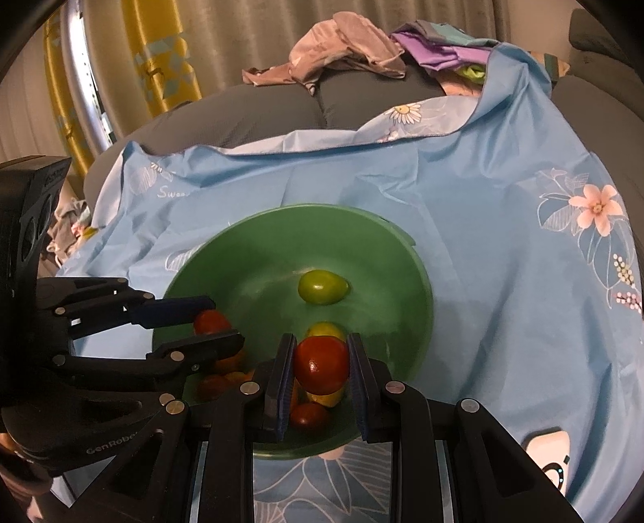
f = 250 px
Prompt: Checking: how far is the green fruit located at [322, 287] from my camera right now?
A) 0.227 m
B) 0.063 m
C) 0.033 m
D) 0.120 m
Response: A

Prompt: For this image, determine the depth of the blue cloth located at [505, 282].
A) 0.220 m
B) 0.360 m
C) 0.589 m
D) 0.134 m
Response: A

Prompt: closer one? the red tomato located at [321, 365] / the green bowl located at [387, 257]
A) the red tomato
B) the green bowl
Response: A

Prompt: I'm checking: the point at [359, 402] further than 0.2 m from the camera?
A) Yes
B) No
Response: B

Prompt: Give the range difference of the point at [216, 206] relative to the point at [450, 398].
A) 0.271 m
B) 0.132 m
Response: A

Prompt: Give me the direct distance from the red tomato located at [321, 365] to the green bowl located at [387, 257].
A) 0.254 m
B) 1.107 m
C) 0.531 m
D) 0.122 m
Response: D

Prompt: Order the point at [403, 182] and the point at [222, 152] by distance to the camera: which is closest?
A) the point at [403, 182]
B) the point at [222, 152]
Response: A

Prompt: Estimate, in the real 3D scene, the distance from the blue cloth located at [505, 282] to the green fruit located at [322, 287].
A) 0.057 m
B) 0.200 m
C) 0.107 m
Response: B

